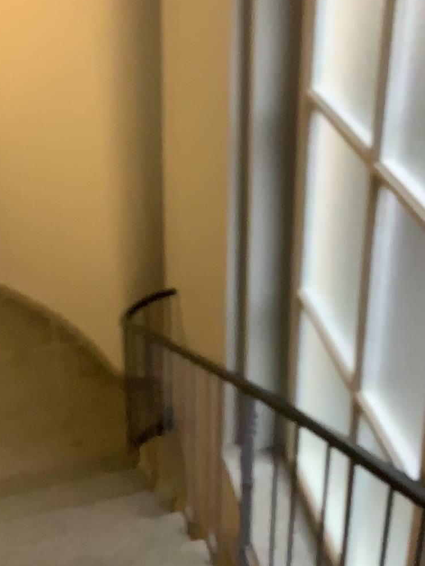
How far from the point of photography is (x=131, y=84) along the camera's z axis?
4.78 meters

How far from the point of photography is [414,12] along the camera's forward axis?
2313 mm

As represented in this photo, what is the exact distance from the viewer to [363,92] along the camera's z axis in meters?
2.77

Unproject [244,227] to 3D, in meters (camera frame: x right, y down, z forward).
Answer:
(0.13, -0.22, 3.62)

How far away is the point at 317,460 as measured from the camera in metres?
2.36

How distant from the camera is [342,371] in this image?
3.47 m

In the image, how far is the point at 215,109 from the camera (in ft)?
12.8

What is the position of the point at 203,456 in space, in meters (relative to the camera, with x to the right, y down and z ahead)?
(-0.04, 0.66, 3.64)

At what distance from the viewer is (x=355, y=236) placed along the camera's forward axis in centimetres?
315

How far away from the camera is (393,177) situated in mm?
2603

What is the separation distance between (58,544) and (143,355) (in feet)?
4.10

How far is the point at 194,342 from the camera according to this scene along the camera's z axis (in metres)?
4.68

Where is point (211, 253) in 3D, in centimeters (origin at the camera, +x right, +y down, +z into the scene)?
(-1, -14, 432)
